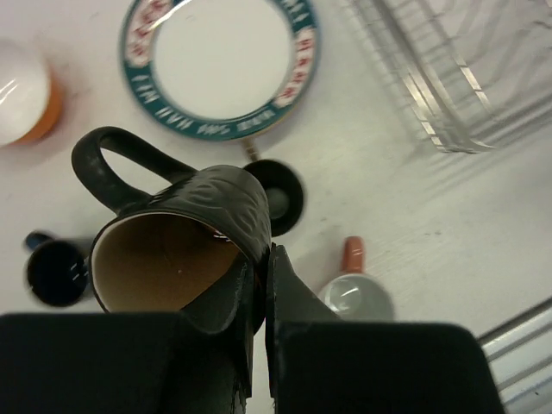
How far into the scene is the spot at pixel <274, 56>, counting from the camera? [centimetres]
Around 34.5 centimetres.
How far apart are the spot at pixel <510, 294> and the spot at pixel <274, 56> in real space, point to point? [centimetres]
Around 35.2 centimetres.
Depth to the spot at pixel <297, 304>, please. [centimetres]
Around 8.0 centimetres.
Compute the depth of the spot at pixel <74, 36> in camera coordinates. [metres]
Around 0.392 metres.
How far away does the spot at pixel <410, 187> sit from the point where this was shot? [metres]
Around 0.364 metres.
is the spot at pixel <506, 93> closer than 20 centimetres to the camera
No.
